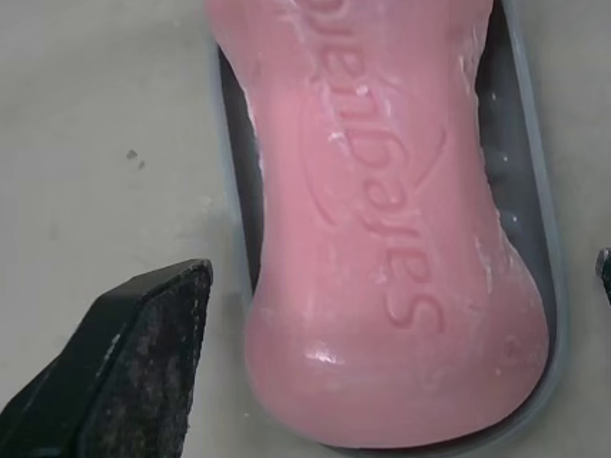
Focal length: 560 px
Operator: Which one is more distant from the lens: the surface at column 525, row 249 or the surface at column 35, row 322?
Robot: surface at column 35, row 322
Operator: I'm checking: the surface at column 22, row 193 further than 80 mm from the camera? Yes or no?
Robot: Yes.
Operator: what is distance between the surface at column 276, row 185 and the surface at column 116, row 362
Report lengths in mm.
Robot: 35
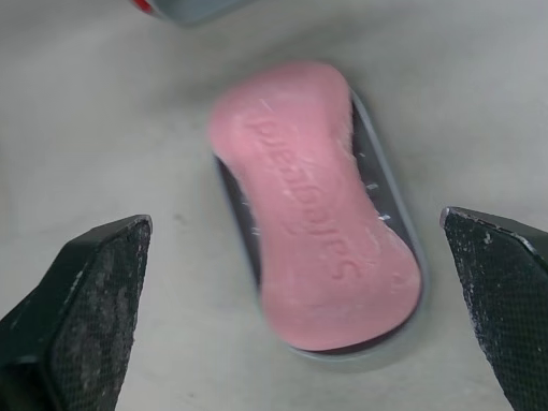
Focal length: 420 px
Operator: Which one is more distant from the lens: the surface at column 510, row 373 or the surface at column 1, row 119?
Robot: surface at column 1, row 119
Operator: I'm checking: the surface at column 185, row 87 further than 100 mm from the camera? Yes or no?
Robot: Yes.
Operator: what is distance between the surface at column 538, row 138 and the surface at column 1, row 119
Report lengths in mm.
Robot: 217
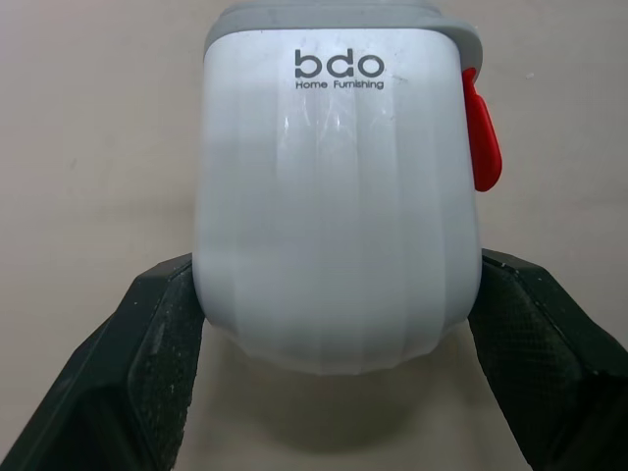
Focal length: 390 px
Operator: I'm checking: the surface at column 341, row 199 further than 100 mm from the camera? Yes or no?
Robot: No.
Operator: what is distance between the surface at column 254, row 170 and the surface at column 157, row 436
Report lengths in mm.
Robot: 50
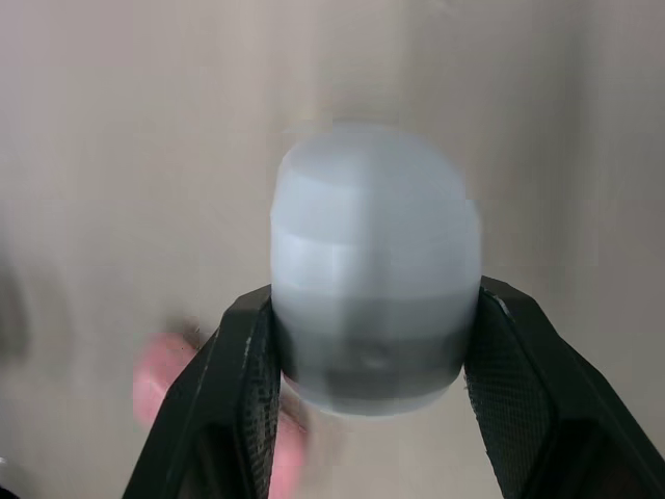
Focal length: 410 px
Operator: I'm checking: the surface at column 296, row 178 further than 50 mm from the camera? Yes or no?
Robot: Yes.
Operator: what is distance between the surface at column 502, row 295 and the surface at column 296, row 178
Report lengths in mm.
Robot: 45
